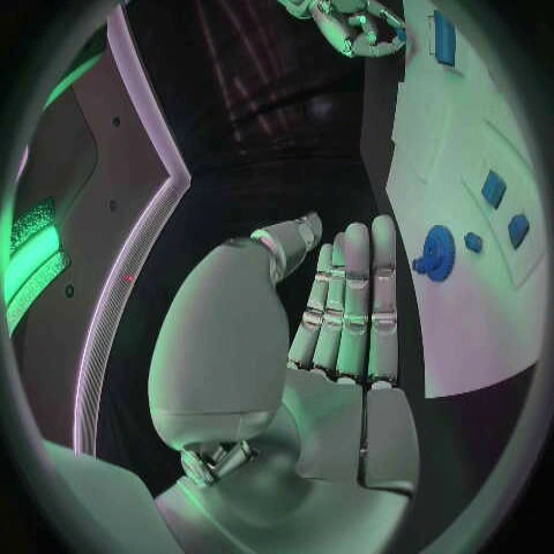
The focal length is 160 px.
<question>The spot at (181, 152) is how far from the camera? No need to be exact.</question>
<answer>approx. 1172 millimetres</answer>
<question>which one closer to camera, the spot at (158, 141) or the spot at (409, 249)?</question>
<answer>the spot at (409, 249)</answer>
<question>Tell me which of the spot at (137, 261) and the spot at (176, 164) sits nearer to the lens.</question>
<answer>the spot at (137, 261)</answer>
